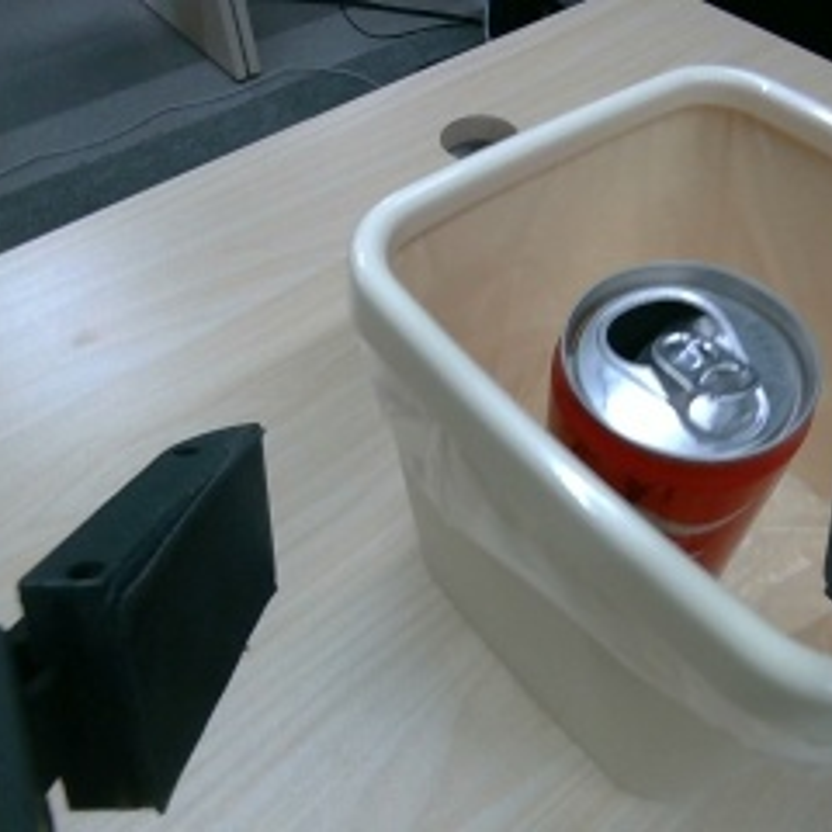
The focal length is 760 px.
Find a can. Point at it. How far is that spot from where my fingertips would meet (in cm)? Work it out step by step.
Where the fingertips would meet: at (559, 466), depth ≈ 11.4 cm
Can: at (688, 372), depth ≈ 15.7 cm
Ahead = object depth - fingertip depth = 15.7 - 11.4 = 4.3 cm
Right of the fingertips ≈ 3.0 cm
Down from the fingertips ≈ -1.7 cm
Distance = √(ahead² + right² + down²) = √(4.3² + 3.0² + (-1.7)²) = 5.5 cm
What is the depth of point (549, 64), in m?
0.511
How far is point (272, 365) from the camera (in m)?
0.351
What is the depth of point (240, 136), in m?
1.533
